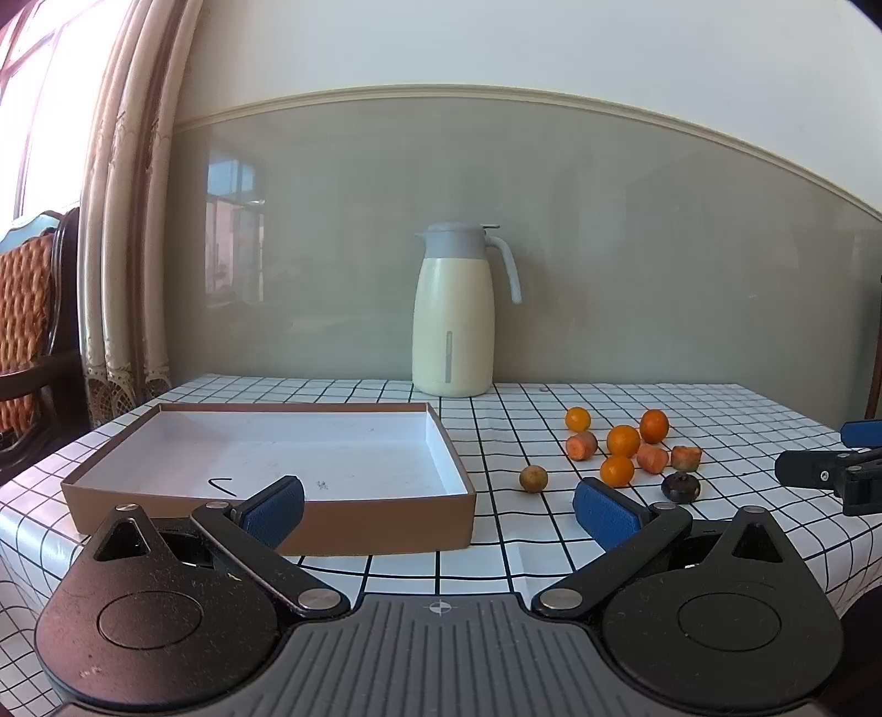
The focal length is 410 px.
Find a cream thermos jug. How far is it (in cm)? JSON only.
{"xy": [455, 322], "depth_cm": 62.1}
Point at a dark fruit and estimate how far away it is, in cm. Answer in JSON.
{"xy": [681, 486], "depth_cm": 32.8}
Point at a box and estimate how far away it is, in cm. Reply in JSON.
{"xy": [384, 479], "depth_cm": 38.2}
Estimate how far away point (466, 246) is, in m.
0.61
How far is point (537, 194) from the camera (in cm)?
69.0
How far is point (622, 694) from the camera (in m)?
0.04
